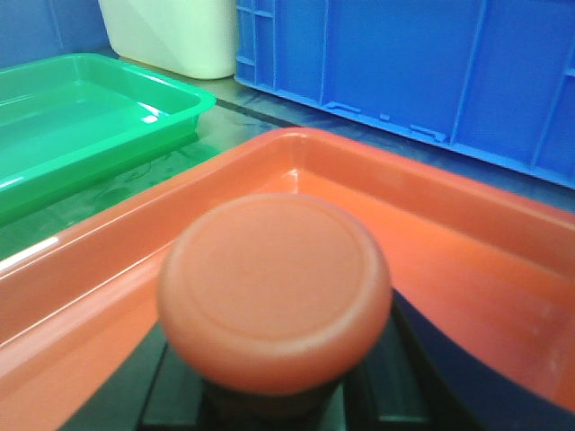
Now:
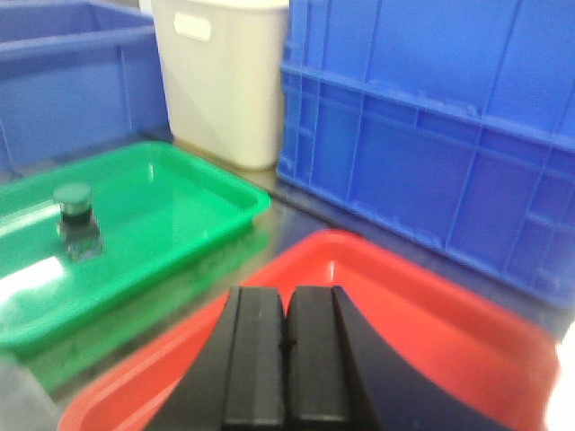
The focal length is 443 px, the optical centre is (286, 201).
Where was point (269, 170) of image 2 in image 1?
[227, 79]
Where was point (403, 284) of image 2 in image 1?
[392, 184]
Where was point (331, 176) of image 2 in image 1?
[300, 73]
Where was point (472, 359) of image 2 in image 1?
[493, 275]
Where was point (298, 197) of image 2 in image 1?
[261, 107]
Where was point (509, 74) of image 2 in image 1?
out of view
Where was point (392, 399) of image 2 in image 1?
on the gripper
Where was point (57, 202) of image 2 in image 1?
out of view
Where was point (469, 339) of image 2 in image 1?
[488, 250]
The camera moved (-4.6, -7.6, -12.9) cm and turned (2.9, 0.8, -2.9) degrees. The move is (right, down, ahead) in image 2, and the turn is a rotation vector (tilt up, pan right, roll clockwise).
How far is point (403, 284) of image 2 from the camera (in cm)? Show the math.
Same point in image 1: (392, 184)
Lens distortion: small
With the camera's turn undone = (392, 184) rotated by (-2.9, -0.8, 2.9) degrees = (386, 212)
Parallax in y = 212 − 284 = -72 px
Pixels from centre = 212 − 201 = 11 px
Depth = (focal length × move down − pixels from centre × move ahead) ÷ parallax = (443 × (-7.6) − 11 × (-12.9)) ÷ (-72) = (-3366.8 − (-141.9)) ÷ (-72) = -3224.9 ÷ (-72) = 44.8 cm
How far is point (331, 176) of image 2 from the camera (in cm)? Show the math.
Same point in image 1: (300, 73)
Lens distortion: small
With the camera's turn undone = (300, 73) rotated by (-2.9, -0.8, 2.9) degrees = (299, 98)
Parallax in y = 98 − 176 = -78 px
Pixels from centre = 98 − 201 = -103 px
Depth = (focal length × move down − pixels from centre × move ahead) ÷ parallax = (443 × (-7.6) − (-103) × (-12.9)) ÷ (-78) = (-3366.8 − 1328.7) ÷ (-78) = -4695.5 ÷ (-78) = 60.2 cm
